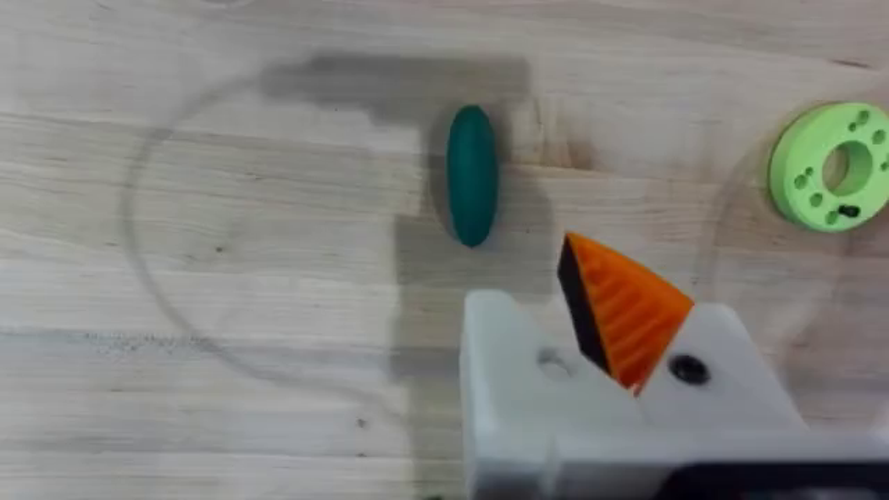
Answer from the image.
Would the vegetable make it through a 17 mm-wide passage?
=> Nope.
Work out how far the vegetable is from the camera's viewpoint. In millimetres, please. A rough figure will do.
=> 316 mm.
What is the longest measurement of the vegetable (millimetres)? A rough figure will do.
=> 89 mm.
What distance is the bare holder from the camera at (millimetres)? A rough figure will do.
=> 358 mm.
